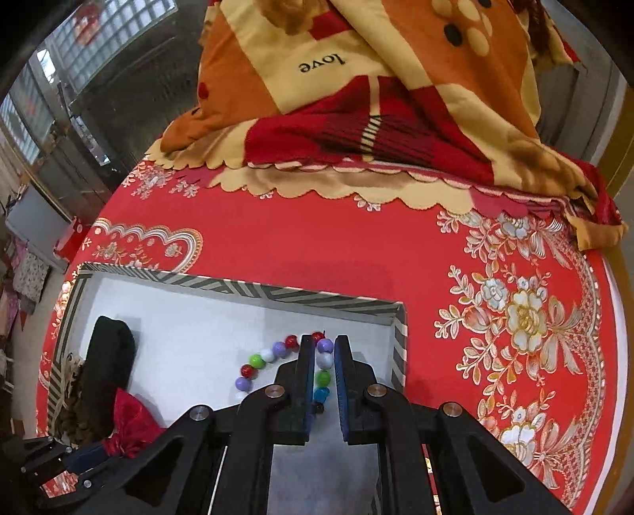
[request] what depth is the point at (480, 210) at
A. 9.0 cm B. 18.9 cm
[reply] B
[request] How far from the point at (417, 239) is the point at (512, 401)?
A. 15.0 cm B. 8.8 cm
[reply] A
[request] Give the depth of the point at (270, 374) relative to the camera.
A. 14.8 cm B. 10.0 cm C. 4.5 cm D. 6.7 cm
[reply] A
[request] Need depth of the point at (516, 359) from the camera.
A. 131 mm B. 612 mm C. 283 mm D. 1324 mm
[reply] A
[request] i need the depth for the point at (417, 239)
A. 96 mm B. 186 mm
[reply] B
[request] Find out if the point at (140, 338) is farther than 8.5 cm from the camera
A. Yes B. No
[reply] A
